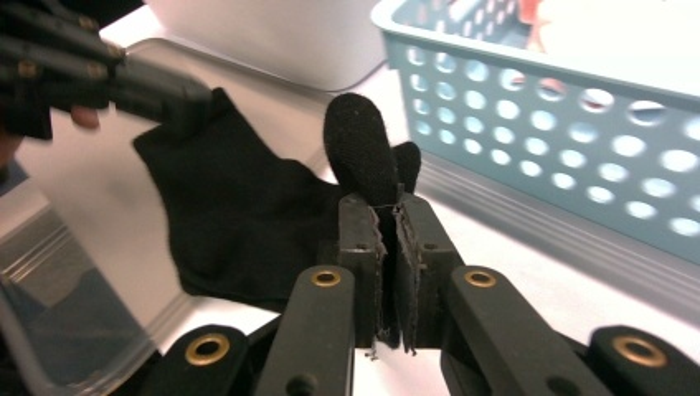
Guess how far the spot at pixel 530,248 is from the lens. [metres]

About 0.168 m.

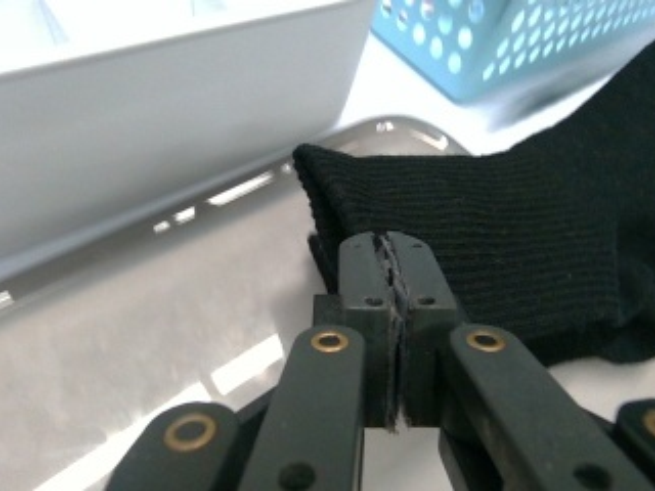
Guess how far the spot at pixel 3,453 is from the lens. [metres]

About 0.130 m.

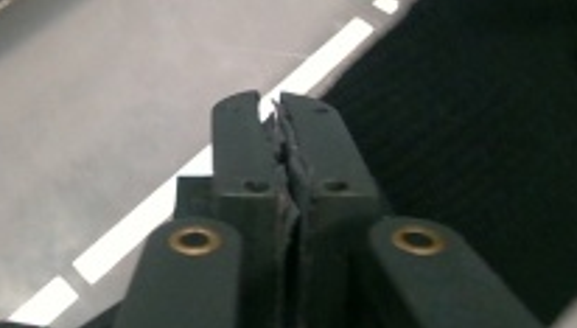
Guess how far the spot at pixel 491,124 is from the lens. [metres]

About 0.142 m.

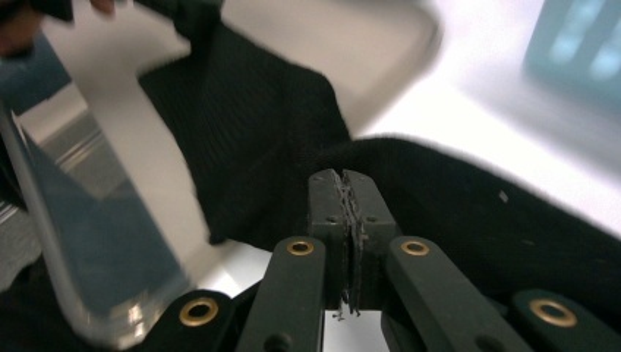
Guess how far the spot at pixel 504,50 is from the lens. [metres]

About 0.155 m.

